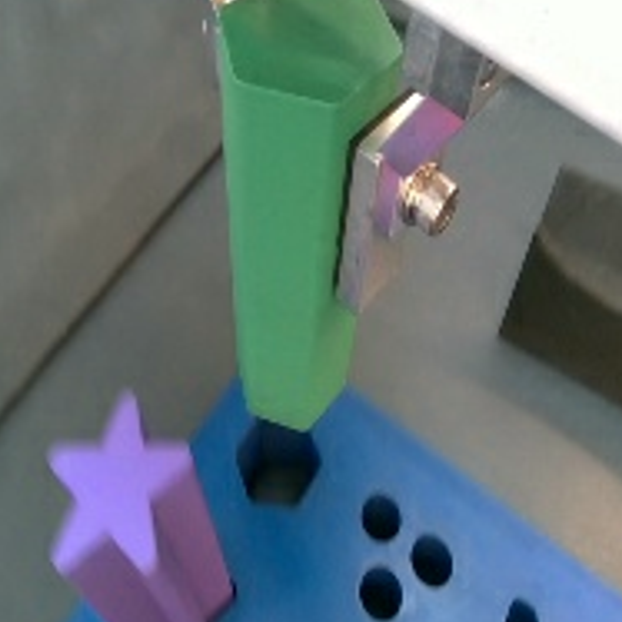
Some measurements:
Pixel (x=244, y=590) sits 23 centimeters from the camera.
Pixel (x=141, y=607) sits 18 centimeters from the camera.
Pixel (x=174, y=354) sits 35 centimeters from the camera.
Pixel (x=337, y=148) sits 12 centimeters from the camera.
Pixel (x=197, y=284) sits 38 centimeters from the camera.
